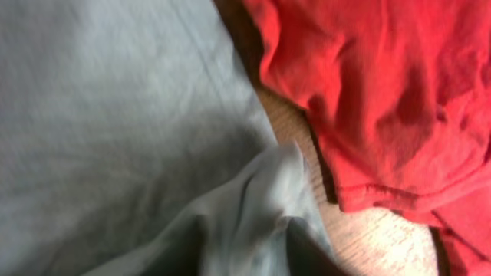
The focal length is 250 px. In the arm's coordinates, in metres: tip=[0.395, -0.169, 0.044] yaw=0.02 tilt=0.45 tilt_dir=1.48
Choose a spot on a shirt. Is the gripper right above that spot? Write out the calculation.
Shirt: at (115, 115)
Where the gripper would land: (239, 200)
Error right in the image ≈ -0.071 m
Error up in the image ≈ 0.047 m
Image right, in the arm's axes = (cos(yaw), sin(yaw)) = (cos(0.02), sin(0.02)) = (1.000, 0.020)
Image up, in the arm's axes = (-sin(yaw), cos(yaw)) = (-0.020, 1.000)
Move = error right × image right + error up × image up = -0.071 × (1.000, 0.020) + 0.047 × (-0.020, 1.000) = (-0.072, 0.046) m
Goal = tip + move = (0.395, -0.169) + (-0.072, 0.046) = (0.323, -0.123) m
Distance to move = √((-0.072)² + 0.046²) = 0.085 m
Lined up (within 0.02 m)? 0.085 ≥ 0.02, so no
